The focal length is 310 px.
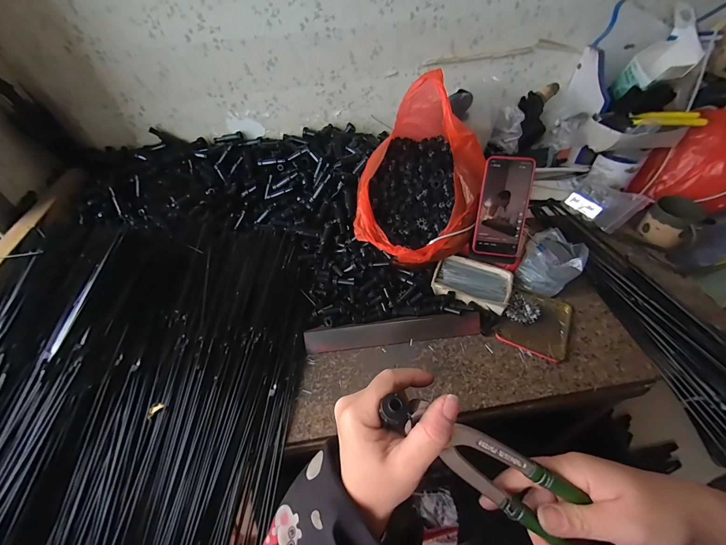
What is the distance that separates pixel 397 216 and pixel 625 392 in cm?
44.5

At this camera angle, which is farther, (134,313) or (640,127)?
(640,127)

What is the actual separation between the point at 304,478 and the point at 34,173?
847 mm

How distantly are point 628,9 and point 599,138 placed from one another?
28.9 cm

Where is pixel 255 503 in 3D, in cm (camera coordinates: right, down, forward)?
(-13.0, 28.0, 37.6)

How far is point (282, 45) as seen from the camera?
2.077ft

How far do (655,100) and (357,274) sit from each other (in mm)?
769

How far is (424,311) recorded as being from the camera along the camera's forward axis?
1.722 ft

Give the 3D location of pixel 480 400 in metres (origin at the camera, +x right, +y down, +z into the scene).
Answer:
(0.168, 0.182, 0.443)

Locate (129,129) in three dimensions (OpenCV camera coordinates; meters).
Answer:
(-0.540, -0.330, 0.719)

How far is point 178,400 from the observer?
1.395 feet

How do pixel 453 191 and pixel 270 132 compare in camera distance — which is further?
pixel 270 132

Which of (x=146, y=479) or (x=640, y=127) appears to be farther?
(x=640, y=127)

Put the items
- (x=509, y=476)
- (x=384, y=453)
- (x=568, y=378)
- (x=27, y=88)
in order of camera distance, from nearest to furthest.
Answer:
1. (x=384, y=453)
2. (x=509, y=476)
3. (x=568, y=378)
4. (x=27, y=88)

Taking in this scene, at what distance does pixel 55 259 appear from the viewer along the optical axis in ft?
1.607

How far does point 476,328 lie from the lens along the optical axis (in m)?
0.512

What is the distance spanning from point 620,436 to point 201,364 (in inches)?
51.98

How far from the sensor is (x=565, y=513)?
0.695 ft

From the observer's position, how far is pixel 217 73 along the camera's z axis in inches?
25.76

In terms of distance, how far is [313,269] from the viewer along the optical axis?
58.1cm

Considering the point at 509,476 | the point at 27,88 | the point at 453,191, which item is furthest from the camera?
the point at 27,88

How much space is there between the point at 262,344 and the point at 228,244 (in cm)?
22.5

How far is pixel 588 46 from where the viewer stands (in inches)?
28.18
